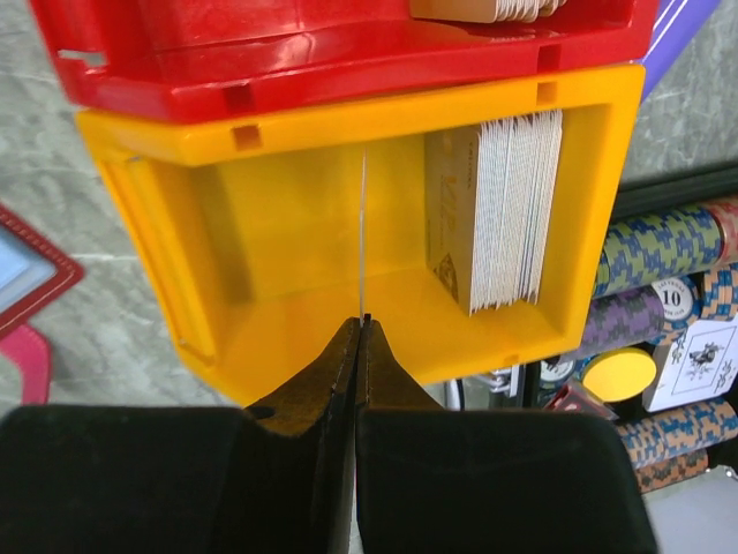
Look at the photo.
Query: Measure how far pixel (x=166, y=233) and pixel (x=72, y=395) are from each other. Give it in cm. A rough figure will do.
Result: roughly 15 centimetres
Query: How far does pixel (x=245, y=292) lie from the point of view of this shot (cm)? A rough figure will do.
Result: roughly 23 centimetres
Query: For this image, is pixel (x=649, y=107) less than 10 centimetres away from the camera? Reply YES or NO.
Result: NO
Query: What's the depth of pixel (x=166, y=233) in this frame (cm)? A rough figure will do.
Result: roughly 16 centimetres
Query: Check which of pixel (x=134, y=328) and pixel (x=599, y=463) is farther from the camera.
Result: pixel (x=134, y=328)
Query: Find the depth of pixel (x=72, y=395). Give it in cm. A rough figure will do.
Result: roughly 24 centimetres
